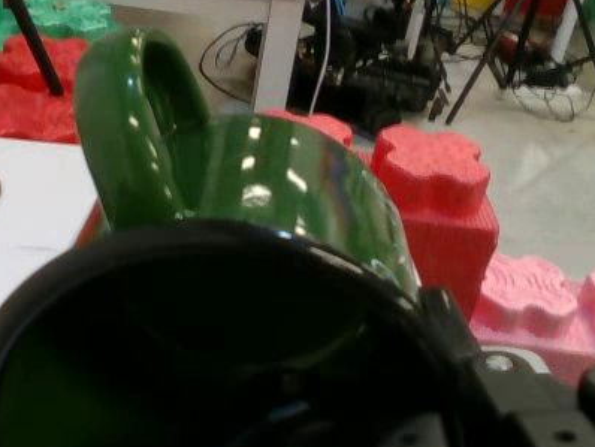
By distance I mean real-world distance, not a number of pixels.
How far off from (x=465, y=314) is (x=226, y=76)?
1492 mm

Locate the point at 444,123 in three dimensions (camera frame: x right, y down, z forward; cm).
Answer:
(39.1, -26.8, 242.2)

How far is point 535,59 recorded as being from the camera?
278.1 cm

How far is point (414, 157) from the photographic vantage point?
3.322ft

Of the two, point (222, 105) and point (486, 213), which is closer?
point (486, 213)

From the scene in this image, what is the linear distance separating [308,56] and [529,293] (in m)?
1.26

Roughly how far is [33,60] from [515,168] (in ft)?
4.93

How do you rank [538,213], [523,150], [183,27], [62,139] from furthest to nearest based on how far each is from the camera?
[183,27]
[523,150]
[538,213]
[62,139]

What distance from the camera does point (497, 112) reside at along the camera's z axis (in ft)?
8.44

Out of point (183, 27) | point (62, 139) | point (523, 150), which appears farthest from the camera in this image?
point (183, 27)

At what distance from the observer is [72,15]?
1.24m

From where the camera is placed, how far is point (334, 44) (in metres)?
2.23

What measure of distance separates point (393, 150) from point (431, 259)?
13.0cm

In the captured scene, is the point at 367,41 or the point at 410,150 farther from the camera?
the point at 367,41

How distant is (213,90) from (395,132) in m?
1.34

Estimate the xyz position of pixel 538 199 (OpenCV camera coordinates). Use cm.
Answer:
(57.2, -5.8, 219.3)

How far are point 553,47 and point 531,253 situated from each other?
41.38 inches

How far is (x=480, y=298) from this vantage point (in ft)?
3.61

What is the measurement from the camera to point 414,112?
7.439 feet

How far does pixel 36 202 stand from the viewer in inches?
28.99

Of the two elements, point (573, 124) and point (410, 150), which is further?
point (573, 124)

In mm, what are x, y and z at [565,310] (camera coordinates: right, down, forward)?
(319, 103, 1110)

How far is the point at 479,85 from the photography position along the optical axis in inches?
107.66
